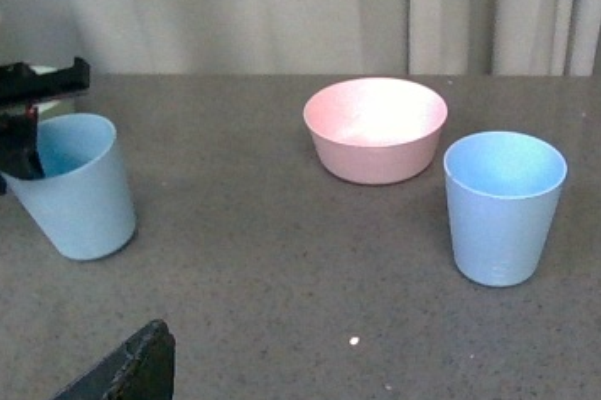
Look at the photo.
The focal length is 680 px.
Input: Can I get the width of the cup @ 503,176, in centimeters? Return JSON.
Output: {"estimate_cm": 6.6}
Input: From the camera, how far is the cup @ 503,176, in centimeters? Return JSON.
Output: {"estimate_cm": 46.3}
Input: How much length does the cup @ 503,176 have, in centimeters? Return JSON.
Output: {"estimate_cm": 10.3}
